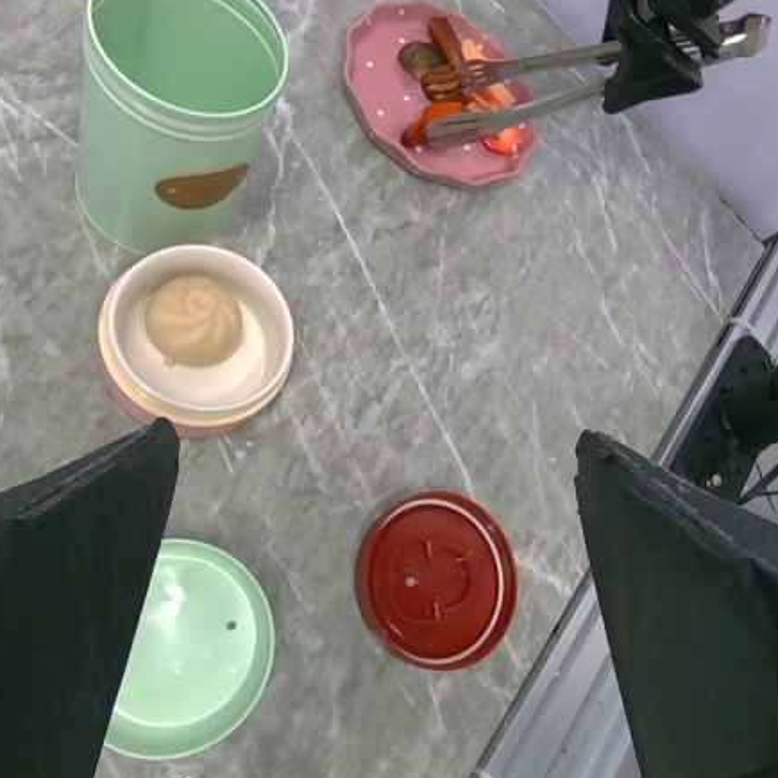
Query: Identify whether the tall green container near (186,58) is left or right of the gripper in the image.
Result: From what I can see, left.
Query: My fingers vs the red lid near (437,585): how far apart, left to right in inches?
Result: It's 1.1 inches right.
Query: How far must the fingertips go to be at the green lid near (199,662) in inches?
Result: My estimate: 12.1 inches.
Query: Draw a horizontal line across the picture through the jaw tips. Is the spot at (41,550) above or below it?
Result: In the picture, the spot at (41,550) is below the jaw tips.
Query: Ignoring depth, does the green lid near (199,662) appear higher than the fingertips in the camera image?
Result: No.
